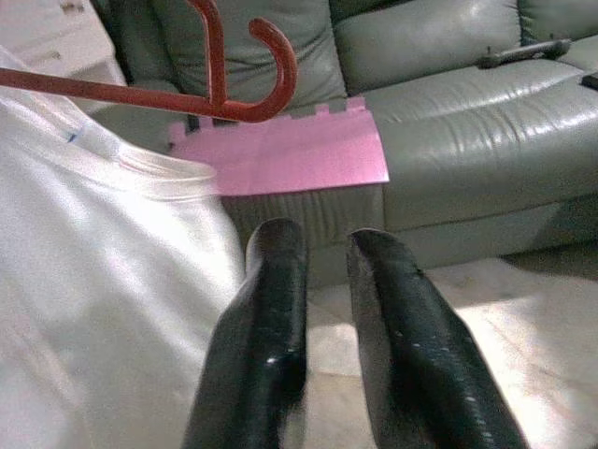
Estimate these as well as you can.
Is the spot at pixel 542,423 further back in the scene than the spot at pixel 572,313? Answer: no
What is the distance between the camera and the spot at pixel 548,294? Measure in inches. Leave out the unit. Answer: 35.3
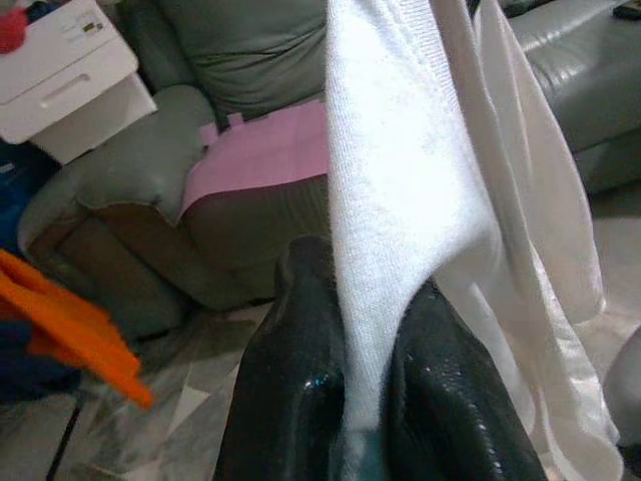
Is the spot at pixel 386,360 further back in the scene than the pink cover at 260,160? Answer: no
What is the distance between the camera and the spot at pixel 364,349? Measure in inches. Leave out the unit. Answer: 2.4
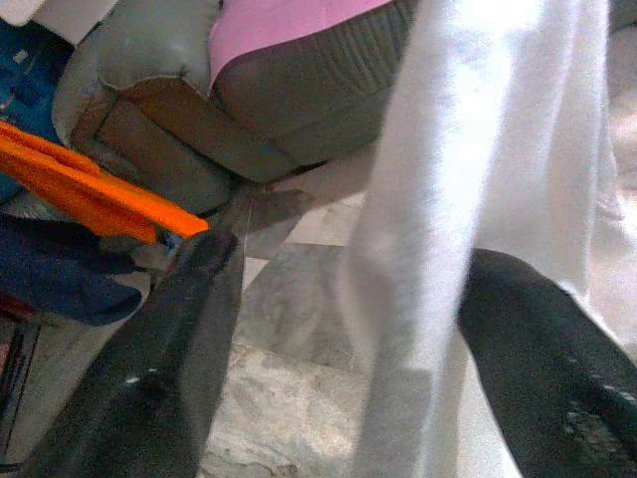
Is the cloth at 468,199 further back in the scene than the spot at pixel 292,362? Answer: no
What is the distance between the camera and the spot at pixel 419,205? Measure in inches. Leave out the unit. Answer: 2.9
